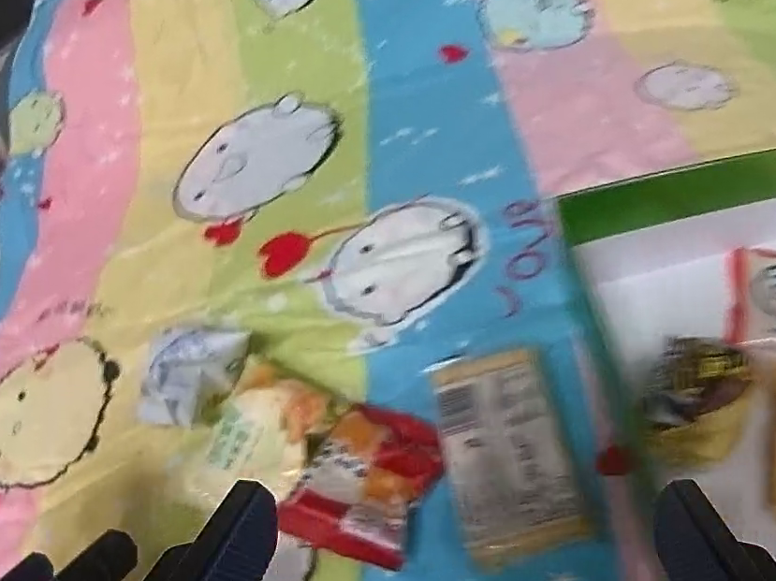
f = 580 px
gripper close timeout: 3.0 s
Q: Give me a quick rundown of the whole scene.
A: A striped cloth printed with round cartoon characters fills most of the view, with a few wrapped packets lying on it near the bottom. A green-edged box with a white interior sits at the right and holds more packets. Dark gripper fingers show along the bottom edge, and the image is a bit blurred.
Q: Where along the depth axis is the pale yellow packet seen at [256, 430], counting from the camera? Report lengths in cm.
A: about 27.3 centimetres
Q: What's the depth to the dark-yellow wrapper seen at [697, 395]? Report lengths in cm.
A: about 21.3 centimetres
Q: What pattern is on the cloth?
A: Pastel stripes with cartoon characters and hearts
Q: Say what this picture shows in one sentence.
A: A blurry close view of several small wrapped packets on a colourful cartoon-print cloth, next to a green-edged box with more packets in it.
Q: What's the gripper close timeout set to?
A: The gripper close timeout is 3.0 s.
